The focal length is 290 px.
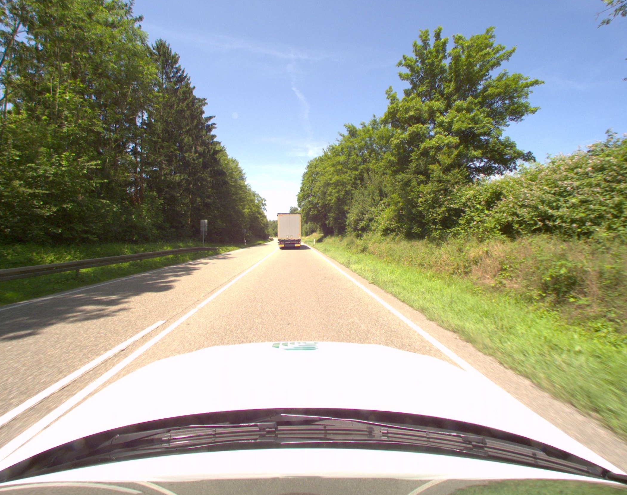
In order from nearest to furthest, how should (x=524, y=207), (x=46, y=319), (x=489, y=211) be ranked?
(x=46, y=319), (x=524, y=207), (x=489, y=211)

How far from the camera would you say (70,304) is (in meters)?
6.39

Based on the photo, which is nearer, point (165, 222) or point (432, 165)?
point (432, 165)

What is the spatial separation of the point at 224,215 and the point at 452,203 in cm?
3346

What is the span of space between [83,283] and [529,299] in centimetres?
1284

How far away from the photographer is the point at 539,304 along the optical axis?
22.8 feet

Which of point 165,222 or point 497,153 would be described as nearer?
point 497,153

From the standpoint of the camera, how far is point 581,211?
806 cm

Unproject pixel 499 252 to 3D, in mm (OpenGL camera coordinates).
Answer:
(5496, -140, -9118)

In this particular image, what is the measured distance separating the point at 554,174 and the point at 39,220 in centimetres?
1992

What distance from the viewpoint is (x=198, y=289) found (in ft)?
27.0

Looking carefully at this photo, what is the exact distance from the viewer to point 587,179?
28.3 feet

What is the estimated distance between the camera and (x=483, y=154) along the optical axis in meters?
15.2

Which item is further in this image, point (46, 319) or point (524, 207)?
point (524, 207)

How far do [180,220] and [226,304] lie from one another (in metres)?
25.5

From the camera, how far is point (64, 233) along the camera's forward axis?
1301 cm

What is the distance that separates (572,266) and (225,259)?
17435mm

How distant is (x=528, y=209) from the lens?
30.4 feet

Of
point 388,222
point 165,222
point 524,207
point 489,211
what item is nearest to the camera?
point 524,207

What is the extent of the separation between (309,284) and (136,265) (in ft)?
28.3

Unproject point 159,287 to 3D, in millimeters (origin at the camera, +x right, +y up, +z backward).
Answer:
(-4868, -1230, -8740)

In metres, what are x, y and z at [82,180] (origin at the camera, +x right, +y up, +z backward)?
(-11.49, 3.29, -13.25)

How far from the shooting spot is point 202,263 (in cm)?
1639
